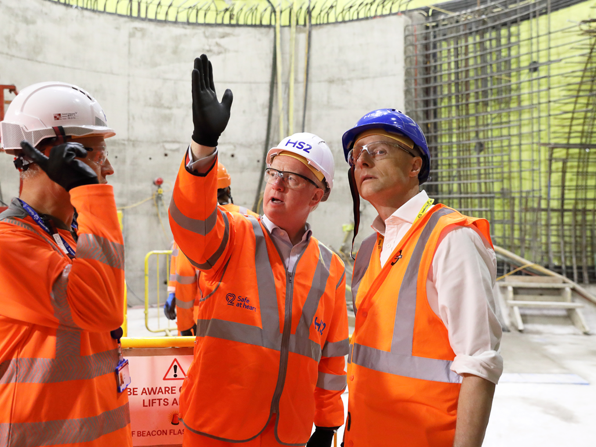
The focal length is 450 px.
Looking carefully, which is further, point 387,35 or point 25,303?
point 387,35

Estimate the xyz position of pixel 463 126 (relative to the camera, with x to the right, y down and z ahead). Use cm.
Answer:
(410, -240, 1114)

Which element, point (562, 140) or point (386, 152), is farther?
point (562, 140)

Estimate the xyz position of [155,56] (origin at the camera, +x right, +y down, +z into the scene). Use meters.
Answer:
(-3.87, -4.54, 12.12)

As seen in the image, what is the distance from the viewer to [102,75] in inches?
457

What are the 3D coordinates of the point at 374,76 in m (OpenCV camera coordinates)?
(2.00, -3.87, 11.78)

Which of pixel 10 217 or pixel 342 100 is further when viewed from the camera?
pixel 342 100

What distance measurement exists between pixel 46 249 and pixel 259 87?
11.8 m

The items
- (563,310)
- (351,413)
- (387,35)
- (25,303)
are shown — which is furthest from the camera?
(387,35)

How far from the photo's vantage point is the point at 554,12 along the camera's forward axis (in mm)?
10481

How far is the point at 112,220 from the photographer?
4.92 ft

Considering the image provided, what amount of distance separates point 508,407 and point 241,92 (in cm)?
1010

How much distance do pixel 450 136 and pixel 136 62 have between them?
8.49 metres

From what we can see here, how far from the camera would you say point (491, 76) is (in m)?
10.5

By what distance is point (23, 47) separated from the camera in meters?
10.5

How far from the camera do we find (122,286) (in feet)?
5.08

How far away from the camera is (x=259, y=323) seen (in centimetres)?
206

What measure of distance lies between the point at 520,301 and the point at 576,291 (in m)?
1.50

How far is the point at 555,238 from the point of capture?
34.6ft

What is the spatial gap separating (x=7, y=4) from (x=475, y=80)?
440 inches

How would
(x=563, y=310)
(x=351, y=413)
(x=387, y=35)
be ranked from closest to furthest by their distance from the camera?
(x=351, y=413) < (x=563, y=310) < (x=387, y=35)

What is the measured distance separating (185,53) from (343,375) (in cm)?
1183

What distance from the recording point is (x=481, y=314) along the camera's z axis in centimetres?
158
